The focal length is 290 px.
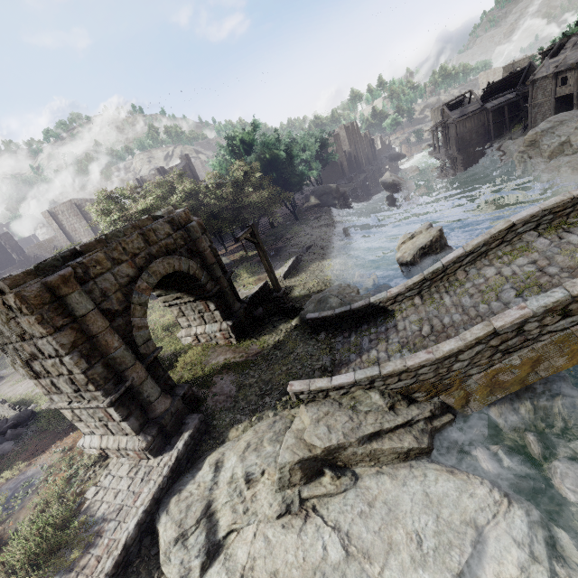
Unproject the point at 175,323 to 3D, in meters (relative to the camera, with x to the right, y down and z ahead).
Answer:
(-6.90, 2.12, 17.59)

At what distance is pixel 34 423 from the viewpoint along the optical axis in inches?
496

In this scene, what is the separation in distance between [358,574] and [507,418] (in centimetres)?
515

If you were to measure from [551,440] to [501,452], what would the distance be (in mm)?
1472

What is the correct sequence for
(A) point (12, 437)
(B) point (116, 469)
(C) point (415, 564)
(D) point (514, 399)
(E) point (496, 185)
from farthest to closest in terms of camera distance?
1. (E) point (496, 185)
2. (A) point (12, 437)
3. (B) point (116, 469)
4. (D) point (514, 399)
5. (C) point (415, 564)

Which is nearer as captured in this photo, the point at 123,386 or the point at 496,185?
the point at 123,386

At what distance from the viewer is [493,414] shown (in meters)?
7.66

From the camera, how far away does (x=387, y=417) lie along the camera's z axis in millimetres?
7402

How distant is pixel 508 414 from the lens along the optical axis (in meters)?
7.48

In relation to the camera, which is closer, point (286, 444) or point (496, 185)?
point (286, 444)

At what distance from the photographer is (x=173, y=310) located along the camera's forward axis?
13539 millimetres

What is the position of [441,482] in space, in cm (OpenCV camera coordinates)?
(334, 425, 634)

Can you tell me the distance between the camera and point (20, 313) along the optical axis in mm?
6770

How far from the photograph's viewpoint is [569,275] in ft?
22.2

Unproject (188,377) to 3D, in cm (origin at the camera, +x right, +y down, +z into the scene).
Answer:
(-405, 358, 1162)

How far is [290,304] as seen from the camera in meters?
14.6

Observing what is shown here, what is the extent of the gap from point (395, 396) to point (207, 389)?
22.2 ft

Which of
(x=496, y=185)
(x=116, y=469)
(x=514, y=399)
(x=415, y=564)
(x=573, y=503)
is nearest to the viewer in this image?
(x=415, y=564)

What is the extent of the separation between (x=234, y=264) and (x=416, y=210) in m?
20.7

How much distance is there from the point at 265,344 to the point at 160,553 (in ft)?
24.5

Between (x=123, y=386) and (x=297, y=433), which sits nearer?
(x=297, y=433)

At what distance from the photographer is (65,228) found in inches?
1711

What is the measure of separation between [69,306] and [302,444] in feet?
22.3
